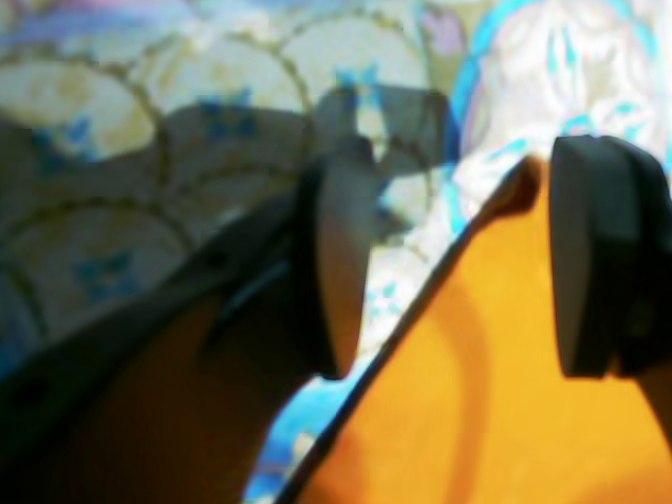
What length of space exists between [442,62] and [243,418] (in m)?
0.093

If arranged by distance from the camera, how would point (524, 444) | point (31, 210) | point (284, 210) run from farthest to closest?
1. point (524, 444)
2. point (31, 210)
3. point (284, 210)

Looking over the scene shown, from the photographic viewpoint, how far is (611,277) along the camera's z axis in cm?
7.8

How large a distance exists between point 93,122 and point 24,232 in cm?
2.5

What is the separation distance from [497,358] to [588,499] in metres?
0.085

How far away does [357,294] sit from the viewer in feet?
0.375

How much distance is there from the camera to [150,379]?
0.240 feet

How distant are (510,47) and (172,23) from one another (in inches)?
3.13

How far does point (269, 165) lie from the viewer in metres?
0.134

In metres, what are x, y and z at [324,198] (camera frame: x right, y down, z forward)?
(-0.001, -0.009, 0.095)

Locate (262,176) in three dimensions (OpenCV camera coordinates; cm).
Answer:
(-1.5, -1.7, 13.5)

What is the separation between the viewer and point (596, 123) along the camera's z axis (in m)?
0.157

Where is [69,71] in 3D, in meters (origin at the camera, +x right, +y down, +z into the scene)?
(-0.047, -0.033, 0.118)

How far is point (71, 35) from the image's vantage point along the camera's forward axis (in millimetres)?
116

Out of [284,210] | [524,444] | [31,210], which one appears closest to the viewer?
[284,210]

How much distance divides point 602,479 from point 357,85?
17.7 cm

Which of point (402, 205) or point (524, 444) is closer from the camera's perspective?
point (402, 205)

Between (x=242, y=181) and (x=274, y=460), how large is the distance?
74 mm

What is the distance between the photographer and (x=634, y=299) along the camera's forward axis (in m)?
0.080

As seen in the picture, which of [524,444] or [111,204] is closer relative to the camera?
[111,204]

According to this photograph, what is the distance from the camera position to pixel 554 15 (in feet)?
0.468

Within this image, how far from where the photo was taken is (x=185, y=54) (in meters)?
0.122

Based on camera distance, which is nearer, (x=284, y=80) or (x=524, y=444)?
(x=284, y=80)
